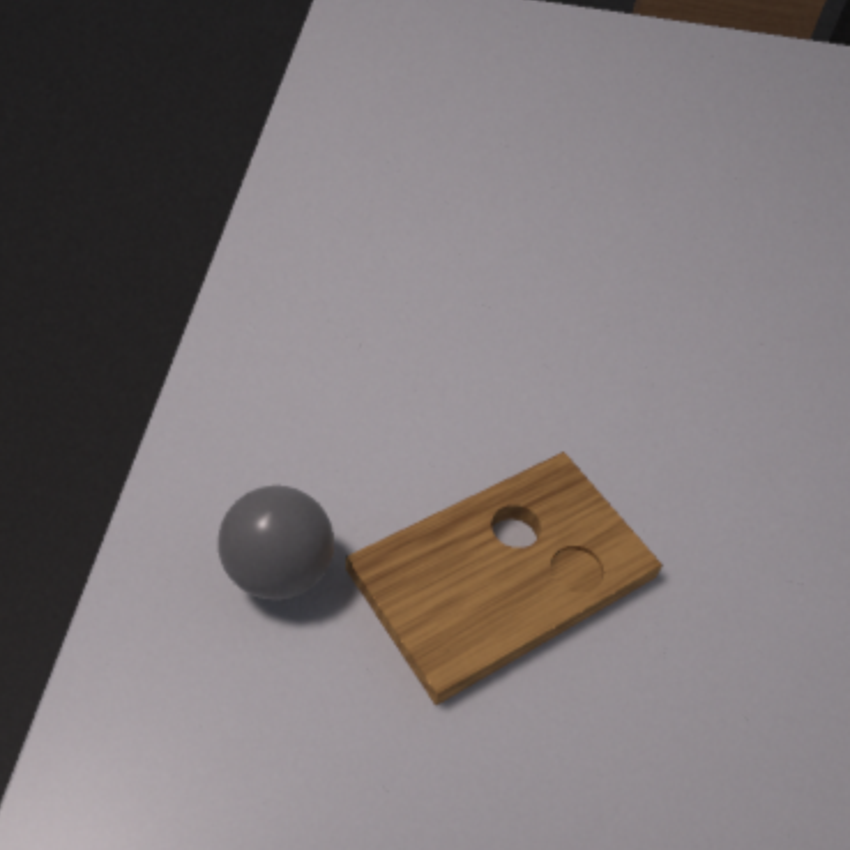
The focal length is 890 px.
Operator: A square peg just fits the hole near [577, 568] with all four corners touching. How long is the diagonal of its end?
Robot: Roughly 3 cm
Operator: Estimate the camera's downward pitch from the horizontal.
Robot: Roughly 50°
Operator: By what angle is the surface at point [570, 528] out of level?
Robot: Roughly 0°
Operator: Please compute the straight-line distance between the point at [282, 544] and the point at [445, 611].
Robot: Roughly 9 cm
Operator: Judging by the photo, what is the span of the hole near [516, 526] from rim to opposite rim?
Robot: Roughly 3 cm
